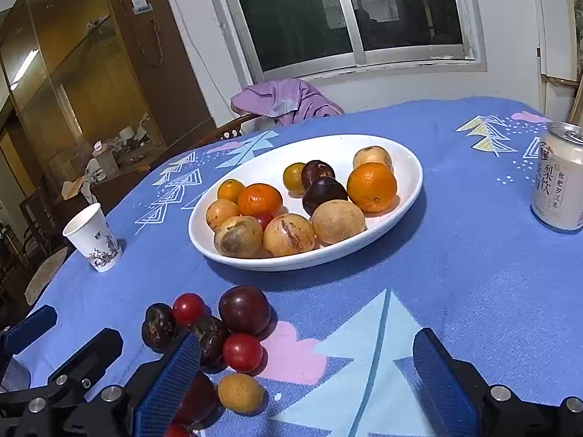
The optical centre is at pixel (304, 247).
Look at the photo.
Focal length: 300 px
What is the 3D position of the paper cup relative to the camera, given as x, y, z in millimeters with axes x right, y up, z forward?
(-299, 28, 321)

